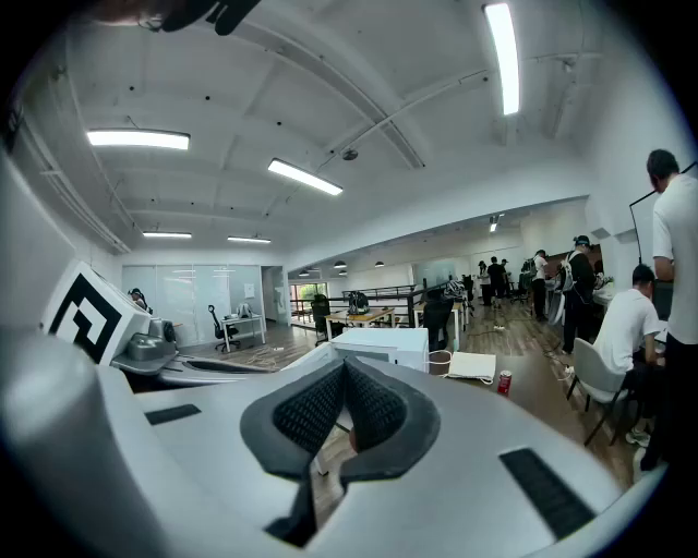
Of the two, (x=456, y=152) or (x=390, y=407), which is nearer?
(x=390, y=407)

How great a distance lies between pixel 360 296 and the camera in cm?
280.4

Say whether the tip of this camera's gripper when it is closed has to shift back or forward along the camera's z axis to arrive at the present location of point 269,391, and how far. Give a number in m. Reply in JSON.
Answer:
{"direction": "back", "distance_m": 0.047}

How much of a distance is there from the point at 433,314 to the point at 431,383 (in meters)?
2.006

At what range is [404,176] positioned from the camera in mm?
2878

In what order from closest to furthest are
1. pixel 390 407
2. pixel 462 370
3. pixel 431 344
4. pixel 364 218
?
pixel 390 407
pixel 462 370
pixel 431 344
pixel 364 218

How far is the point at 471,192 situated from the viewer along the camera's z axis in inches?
84.00

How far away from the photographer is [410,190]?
2831 mm

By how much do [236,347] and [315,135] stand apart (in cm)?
481.6

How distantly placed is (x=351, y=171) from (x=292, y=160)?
1.158m

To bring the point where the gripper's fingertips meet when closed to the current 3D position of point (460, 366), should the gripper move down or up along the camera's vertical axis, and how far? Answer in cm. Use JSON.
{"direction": "down", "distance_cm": 43.1}

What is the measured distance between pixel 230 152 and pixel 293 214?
2.639 m

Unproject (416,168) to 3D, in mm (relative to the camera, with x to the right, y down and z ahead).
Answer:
(1328, -2088, 2689)

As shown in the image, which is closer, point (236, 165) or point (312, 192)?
point (236, 165)

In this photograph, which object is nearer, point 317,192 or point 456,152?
point 456,152

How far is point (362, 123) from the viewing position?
1918 millimetres

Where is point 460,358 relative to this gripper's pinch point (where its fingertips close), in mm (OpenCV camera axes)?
(684, 430, 700)

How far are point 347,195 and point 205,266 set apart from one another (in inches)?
176.77

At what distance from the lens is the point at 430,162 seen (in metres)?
2.511

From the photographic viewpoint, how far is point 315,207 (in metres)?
4.411

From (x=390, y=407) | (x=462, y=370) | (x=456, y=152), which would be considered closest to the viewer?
(x=390, y=407)

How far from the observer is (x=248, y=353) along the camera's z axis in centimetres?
312.2

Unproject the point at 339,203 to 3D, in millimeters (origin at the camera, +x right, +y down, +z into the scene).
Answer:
(-181, -1881, 3981)

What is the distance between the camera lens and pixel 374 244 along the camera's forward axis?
346.5 centimetres

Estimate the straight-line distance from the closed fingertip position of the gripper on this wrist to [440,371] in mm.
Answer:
949

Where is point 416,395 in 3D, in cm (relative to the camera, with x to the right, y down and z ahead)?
(2.8, 4.8, 5.6)

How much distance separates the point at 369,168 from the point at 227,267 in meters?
4.769
